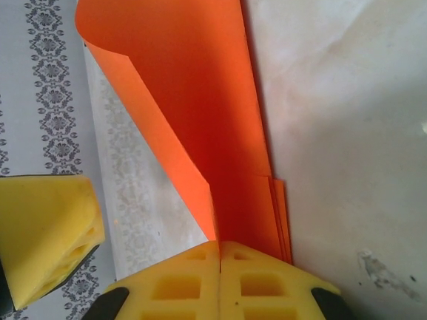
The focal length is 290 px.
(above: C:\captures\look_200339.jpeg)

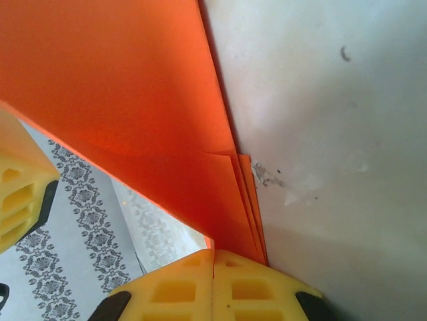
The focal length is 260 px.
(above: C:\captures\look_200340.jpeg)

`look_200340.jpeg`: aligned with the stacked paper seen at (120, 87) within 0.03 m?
no
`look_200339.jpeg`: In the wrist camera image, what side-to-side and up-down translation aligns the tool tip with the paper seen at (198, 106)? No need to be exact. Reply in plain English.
Shift it 0.01 m to the left and 0.04 m up.
